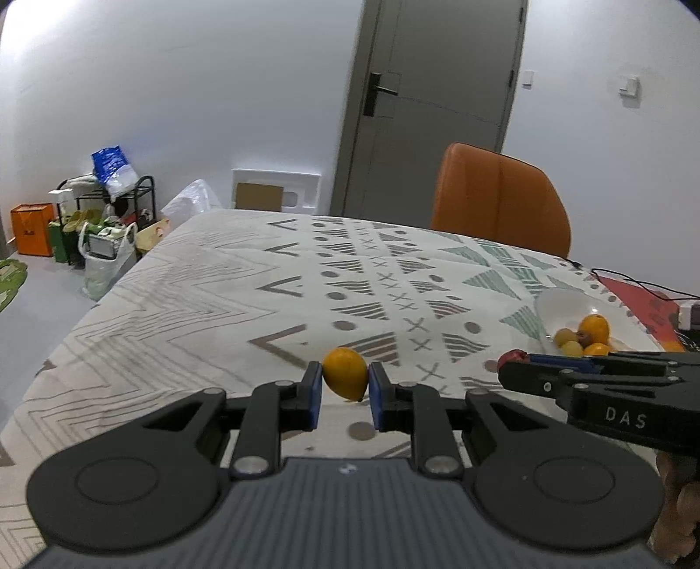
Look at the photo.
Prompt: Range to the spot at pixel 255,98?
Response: Roughly 1359 millimetres.

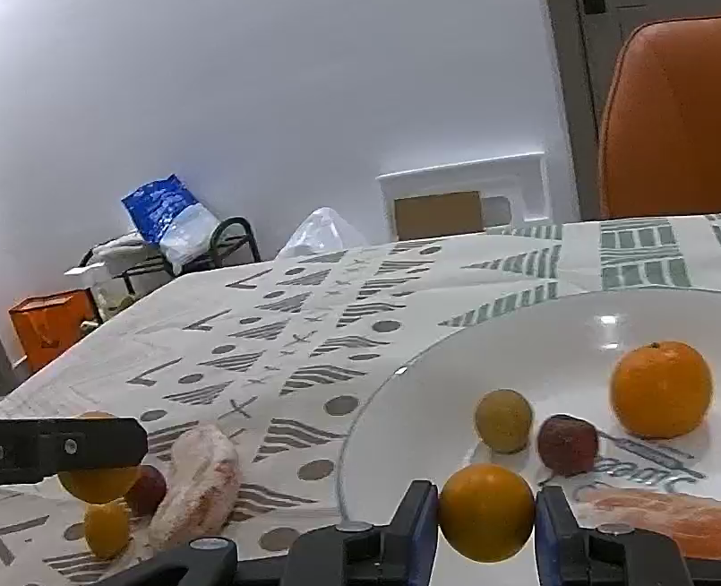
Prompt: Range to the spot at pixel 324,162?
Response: Roughly 1929 millimetres.

